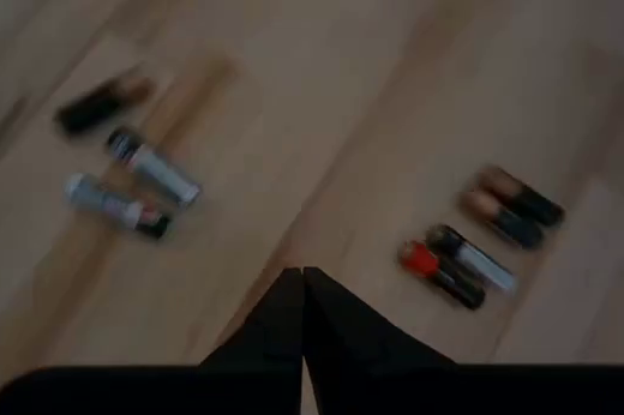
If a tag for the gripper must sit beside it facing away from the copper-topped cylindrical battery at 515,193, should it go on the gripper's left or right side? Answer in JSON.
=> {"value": "left"}
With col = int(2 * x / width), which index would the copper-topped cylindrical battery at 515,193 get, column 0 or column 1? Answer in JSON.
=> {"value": "column 1"}
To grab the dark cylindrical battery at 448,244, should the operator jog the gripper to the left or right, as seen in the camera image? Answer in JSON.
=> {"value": "right"}
